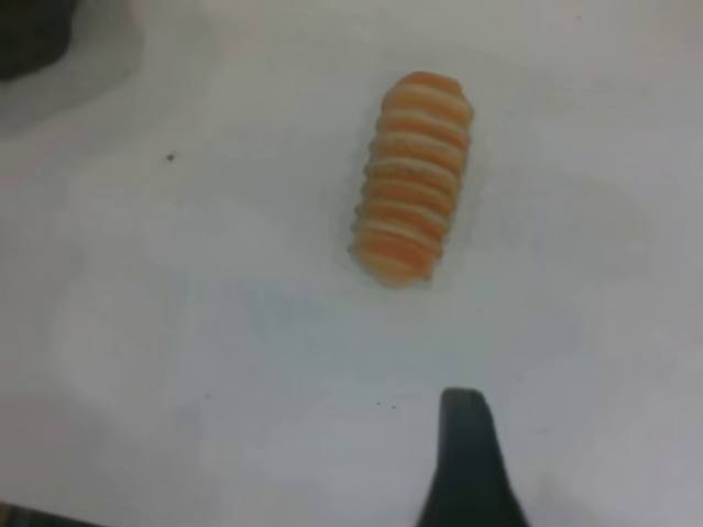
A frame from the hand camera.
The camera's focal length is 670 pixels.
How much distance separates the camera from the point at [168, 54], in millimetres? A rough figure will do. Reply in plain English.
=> Roughly 510 millimetres.
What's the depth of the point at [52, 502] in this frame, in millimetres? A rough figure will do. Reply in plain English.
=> The depth is 403 millimetres.
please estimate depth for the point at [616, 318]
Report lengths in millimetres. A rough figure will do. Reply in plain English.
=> I'd estimate 430 millimetres.
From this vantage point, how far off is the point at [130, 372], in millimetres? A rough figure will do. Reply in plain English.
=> Close to 429 millimetres.
